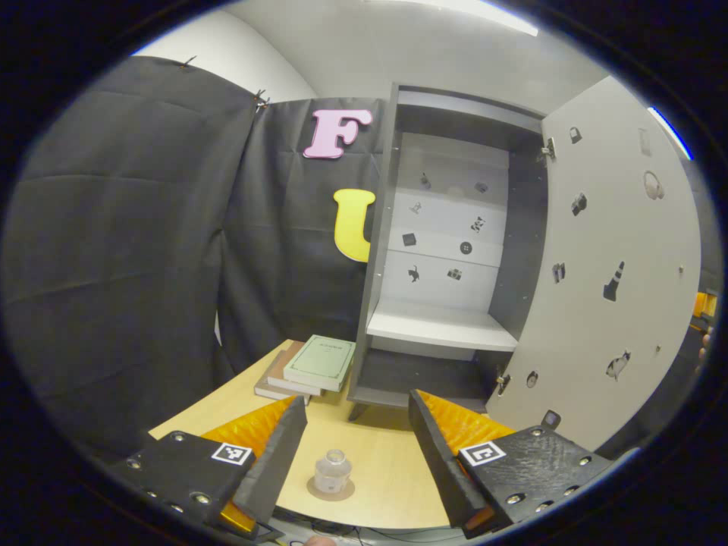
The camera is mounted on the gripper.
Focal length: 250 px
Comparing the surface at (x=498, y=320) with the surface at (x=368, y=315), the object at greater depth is the surface at (x=498, y=320).
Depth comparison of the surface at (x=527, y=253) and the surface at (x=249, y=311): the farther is the surface at (x=249, y=311).
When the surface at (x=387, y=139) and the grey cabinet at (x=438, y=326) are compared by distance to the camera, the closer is the surface at (x=387, y=139).
